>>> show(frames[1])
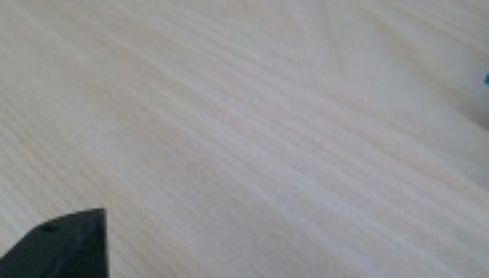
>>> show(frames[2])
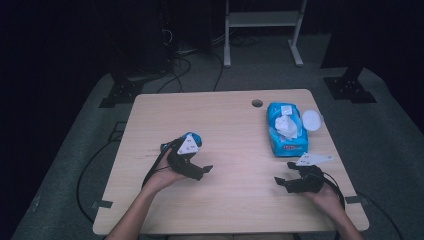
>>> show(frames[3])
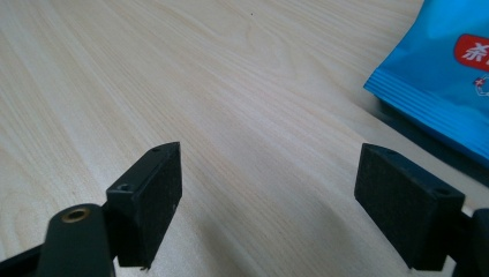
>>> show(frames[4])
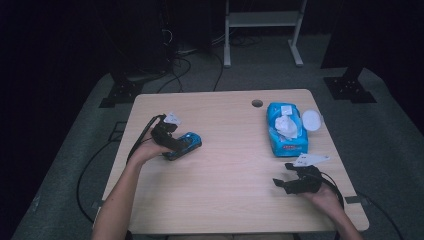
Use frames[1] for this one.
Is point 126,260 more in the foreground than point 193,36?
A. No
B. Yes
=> B
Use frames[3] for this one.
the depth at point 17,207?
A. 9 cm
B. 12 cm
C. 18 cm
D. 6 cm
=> B
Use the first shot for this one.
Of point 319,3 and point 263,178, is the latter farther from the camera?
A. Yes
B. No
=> B
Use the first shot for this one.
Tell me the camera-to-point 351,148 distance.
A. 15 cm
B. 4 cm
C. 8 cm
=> A
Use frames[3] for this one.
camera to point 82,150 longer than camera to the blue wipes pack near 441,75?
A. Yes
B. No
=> A
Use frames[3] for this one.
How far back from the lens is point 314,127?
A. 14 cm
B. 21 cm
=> A
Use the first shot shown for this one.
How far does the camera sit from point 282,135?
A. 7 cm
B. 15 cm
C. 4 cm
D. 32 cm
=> B
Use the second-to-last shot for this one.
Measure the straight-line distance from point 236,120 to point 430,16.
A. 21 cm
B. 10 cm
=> B
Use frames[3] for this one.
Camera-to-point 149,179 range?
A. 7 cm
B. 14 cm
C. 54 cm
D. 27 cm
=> A
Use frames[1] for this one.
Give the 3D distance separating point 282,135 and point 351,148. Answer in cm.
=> 2 cm.
